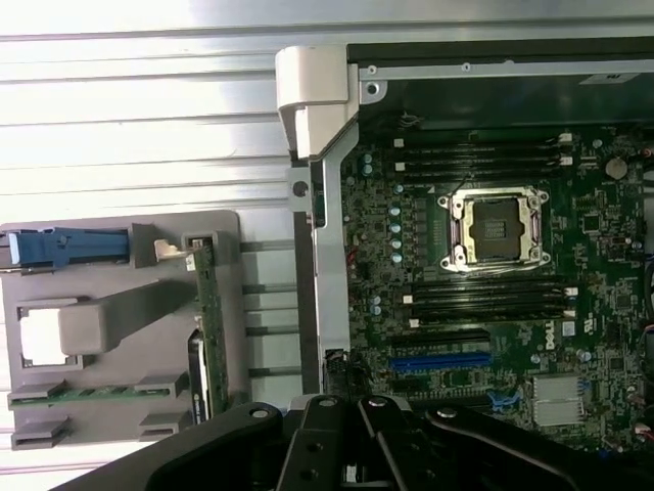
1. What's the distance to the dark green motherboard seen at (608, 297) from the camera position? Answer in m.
0.370 meters.
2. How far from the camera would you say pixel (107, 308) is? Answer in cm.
23.7 centimeters.
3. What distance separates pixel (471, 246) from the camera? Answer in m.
0.358 meters.
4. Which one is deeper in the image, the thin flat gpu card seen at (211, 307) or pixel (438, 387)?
Pixel (438, 387).
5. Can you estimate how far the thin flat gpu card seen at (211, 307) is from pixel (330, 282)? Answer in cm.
14.4 centimeters.
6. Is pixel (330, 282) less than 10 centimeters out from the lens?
Nope.
